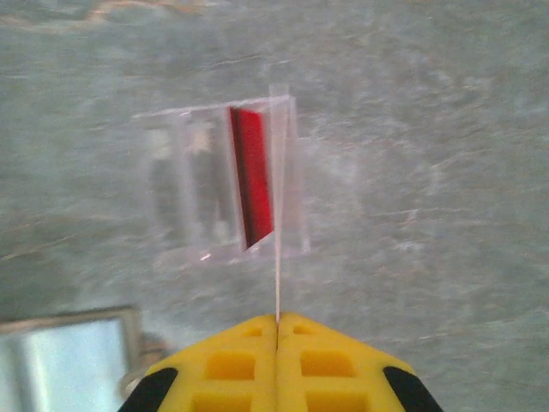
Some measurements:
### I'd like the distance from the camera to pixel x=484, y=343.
About 329 mm from the camera.

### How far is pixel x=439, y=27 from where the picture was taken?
It's about 281 mm away.

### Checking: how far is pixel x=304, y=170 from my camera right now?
Roughly 277 mm.

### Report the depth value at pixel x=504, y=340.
333 mm from the camera.

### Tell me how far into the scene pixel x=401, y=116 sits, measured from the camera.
285 mm.

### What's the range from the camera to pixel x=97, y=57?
I'd say 241 mm.

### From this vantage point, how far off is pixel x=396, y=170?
That's 291 mm.

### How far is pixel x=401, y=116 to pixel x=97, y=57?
About 242 mm.

